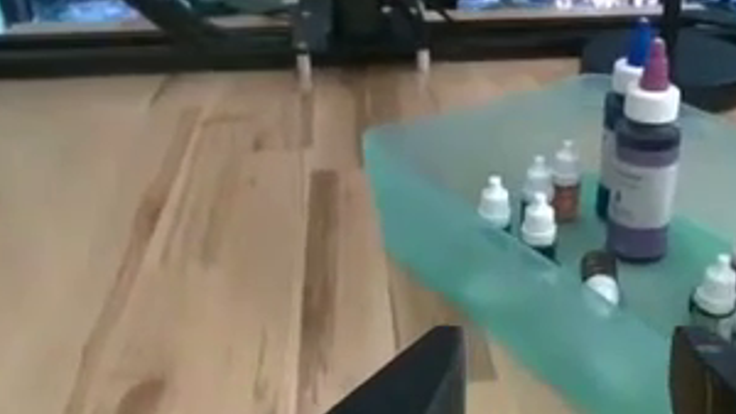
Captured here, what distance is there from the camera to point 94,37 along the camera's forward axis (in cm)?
78.0

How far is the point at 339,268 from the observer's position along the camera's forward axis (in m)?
0.443

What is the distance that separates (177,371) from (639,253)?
0.241 metres

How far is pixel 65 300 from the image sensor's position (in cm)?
43.2

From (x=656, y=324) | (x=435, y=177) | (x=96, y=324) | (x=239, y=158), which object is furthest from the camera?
(x=239, y=158)

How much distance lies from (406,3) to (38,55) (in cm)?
32.6

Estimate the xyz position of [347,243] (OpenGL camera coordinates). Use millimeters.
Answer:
(-10, -21, -464)

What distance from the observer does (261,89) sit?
2.304ft

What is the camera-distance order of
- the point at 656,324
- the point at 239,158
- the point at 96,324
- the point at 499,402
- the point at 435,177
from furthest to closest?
the point at 239,158 → the point at 435,177 → the point at 96,324 → the point at 656,324 → the point at 499,402

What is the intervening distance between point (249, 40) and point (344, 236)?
0.334 metres

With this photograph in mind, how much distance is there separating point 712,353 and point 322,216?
0.414 metres

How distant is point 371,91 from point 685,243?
326mm

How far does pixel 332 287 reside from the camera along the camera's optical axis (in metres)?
0.427

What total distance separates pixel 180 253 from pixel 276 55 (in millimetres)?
323

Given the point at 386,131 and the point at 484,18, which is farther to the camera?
the point at 484,18

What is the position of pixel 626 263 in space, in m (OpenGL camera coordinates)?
(0.144, -0.031, -0.427)

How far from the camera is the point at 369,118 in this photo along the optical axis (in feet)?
2.066

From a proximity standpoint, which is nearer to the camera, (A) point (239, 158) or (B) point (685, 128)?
(B) point (685, 128)

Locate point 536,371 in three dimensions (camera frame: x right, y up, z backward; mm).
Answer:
(77, -75, -353)

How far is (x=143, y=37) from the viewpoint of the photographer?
2.525 ft

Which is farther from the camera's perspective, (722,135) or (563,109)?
(563,109)

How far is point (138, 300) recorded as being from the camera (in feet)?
1.402

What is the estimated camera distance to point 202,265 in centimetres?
45.3
